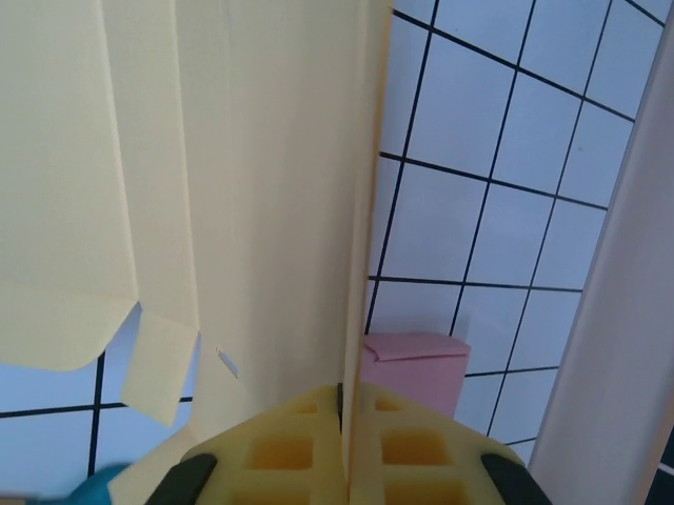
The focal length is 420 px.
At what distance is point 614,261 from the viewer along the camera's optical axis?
492 mm

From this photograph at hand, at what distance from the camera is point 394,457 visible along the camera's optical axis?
69mm

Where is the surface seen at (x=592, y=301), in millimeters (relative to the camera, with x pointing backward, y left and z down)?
(-504, -312, 54)

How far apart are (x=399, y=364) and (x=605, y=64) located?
36.5 centimetres

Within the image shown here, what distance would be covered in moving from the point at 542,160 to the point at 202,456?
1.409 feet

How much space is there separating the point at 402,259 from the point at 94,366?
242 mm

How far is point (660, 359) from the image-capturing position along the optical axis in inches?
17.81

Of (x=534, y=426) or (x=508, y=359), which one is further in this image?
(x=534, y=426)

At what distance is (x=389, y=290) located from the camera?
36.0 cm

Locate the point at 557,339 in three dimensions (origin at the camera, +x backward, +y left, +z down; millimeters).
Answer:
(-497, -266, 99)

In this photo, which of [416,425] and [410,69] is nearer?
[416,425]

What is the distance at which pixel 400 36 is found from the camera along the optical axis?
30.5cm

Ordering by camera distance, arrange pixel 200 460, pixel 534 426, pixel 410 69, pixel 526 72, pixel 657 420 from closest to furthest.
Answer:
pixel 200 460 → pixel 410 69 → pixel 526 72 → pixel 657 420 → pixel 534 426

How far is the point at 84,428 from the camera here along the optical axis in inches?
10.66

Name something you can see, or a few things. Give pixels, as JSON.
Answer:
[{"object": "paper box", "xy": [211, 158]}]

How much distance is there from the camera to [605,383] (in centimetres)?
49.8

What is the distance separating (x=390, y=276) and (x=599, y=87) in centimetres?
29.8

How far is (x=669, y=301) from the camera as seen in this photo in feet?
1.475
